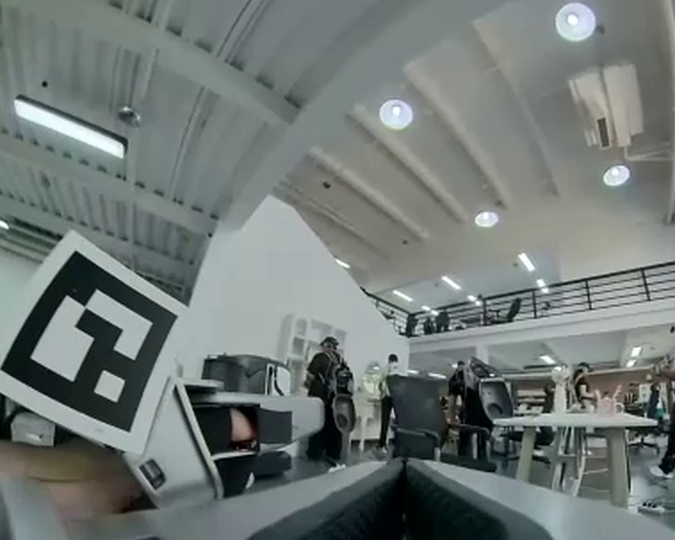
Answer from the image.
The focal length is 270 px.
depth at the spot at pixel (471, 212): 6.5 metres
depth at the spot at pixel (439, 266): 7.0 metres
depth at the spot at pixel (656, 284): 2.9 metres
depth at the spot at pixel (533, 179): 5.0 metres
